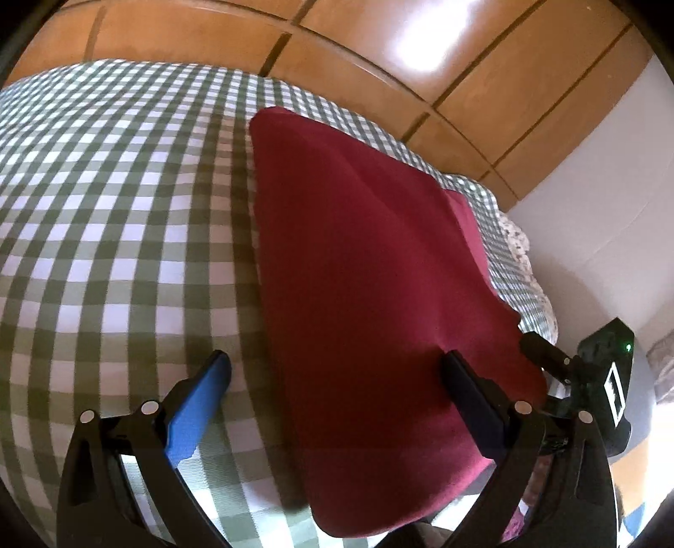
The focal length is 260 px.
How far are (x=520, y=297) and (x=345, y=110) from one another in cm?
52.4

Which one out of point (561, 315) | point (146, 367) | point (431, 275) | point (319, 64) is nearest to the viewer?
point (146, 367)

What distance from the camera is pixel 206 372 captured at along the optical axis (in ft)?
0.285

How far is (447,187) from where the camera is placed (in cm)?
57.4

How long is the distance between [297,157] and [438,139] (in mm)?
635

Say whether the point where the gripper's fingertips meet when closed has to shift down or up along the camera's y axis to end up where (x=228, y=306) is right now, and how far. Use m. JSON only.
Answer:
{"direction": "up", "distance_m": 0.022}

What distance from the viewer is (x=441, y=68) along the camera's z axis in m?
0.412

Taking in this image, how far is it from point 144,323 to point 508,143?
3.240ft

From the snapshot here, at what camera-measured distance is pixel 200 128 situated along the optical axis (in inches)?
7.83

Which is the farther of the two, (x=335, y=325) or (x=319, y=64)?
(x=319, y=64)

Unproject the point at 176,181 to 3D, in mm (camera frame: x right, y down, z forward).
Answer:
(-118, -74, 154)

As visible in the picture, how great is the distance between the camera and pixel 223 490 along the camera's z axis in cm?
7.6

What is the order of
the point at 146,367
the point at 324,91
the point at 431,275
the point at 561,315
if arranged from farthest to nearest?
the point at 561,315 → the point at 324,91 → the point at 431,275 → the point at 146,367

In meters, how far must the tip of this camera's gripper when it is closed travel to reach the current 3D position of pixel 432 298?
0.056

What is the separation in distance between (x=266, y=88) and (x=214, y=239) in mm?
335

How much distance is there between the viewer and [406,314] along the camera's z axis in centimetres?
11.4

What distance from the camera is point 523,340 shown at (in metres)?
0.144

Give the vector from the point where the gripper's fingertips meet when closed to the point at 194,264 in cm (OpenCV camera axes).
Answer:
(-8.1, -4.5, 0.0)

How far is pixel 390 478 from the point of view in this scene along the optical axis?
80mm

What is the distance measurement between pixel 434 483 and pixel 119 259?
0.187m

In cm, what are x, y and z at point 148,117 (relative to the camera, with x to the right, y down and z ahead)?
(-19.1, -16.6, 16.9)

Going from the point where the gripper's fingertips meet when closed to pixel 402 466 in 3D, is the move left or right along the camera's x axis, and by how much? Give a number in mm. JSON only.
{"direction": "right", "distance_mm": 26}

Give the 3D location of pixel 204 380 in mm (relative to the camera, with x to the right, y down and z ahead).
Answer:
(-50, 37, 84)

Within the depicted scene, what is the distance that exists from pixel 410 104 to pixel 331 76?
0.207 m

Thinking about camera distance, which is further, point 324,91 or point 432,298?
point 324,91

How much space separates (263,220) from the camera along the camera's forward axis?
0.459 feet

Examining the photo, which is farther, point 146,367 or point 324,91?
point 324,91
